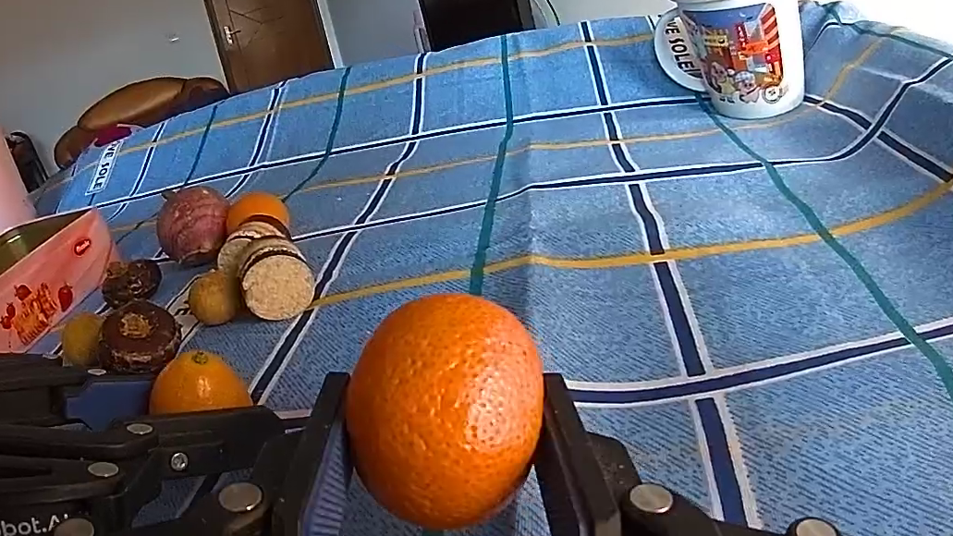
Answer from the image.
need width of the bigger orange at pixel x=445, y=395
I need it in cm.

About 3.5cm.

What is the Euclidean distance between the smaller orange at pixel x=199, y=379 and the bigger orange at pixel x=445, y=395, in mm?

About 95mm.

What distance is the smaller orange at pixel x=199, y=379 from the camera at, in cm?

About 15.3cm.

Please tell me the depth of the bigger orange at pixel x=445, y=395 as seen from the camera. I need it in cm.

About 9.2cm.

